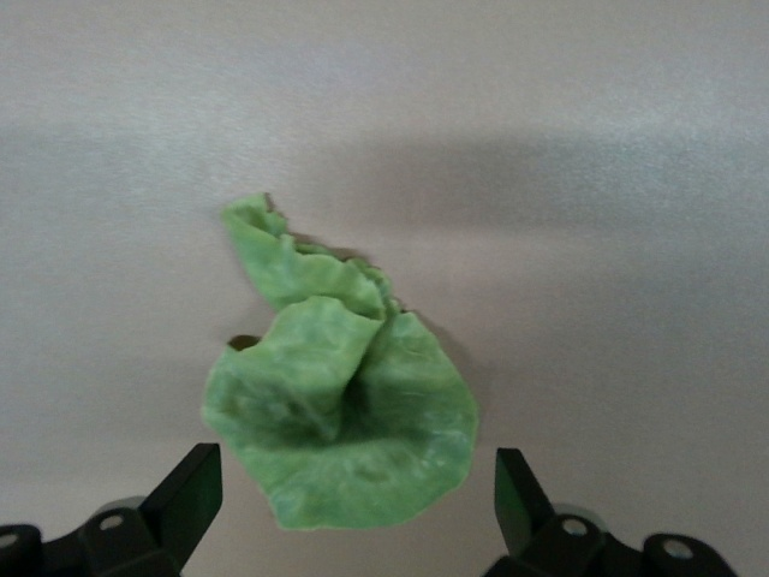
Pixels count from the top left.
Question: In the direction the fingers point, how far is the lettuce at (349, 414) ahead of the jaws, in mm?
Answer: About 25 millimetres, forward only.

